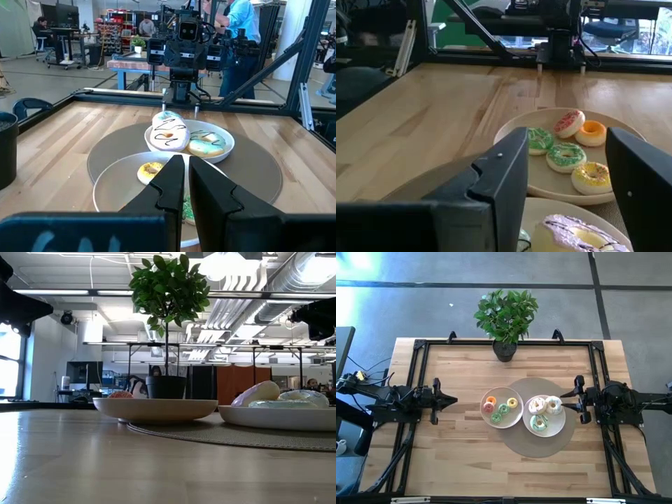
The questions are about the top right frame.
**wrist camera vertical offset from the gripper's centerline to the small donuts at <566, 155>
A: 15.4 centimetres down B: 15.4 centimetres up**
A: 15.4 centimetres down

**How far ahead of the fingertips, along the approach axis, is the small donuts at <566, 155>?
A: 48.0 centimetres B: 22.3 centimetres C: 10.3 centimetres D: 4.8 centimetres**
B: 22.3 centimetres

